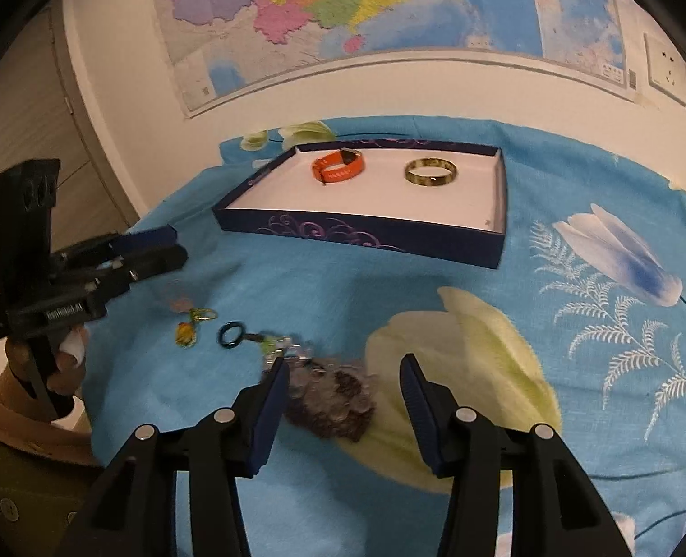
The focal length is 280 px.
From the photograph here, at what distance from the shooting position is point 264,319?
0.194 m

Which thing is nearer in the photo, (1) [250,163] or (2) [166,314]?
(2) [166,314]

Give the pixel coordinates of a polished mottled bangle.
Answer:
(431, 172)

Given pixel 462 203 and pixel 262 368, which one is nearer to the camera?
pixel 262 368

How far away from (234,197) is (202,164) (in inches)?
20.44

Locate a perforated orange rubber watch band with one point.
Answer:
[338,167]

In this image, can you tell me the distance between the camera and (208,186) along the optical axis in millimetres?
452

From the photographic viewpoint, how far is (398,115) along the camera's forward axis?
0.380m

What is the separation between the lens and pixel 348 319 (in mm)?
179

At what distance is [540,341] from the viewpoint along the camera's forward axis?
132mm

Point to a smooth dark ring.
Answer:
[230, 335]

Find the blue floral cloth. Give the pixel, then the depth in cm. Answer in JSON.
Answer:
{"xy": [476, 276], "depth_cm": 18.0}

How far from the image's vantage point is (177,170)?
30.46 inches

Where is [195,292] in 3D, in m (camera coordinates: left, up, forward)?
(0.139, -0.012, 0.236)

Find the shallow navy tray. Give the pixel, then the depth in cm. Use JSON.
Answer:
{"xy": [363, 236], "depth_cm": 21.9}

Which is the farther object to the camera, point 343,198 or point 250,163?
point 250,163

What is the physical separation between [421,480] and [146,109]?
108.0 cm

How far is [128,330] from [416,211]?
314 millimetres

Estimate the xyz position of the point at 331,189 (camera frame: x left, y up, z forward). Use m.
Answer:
(0.013, 0.105, 0.315)

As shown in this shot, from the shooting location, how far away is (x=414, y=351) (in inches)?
5.96

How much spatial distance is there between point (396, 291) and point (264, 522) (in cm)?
16.5

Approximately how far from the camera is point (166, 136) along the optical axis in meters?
0.672
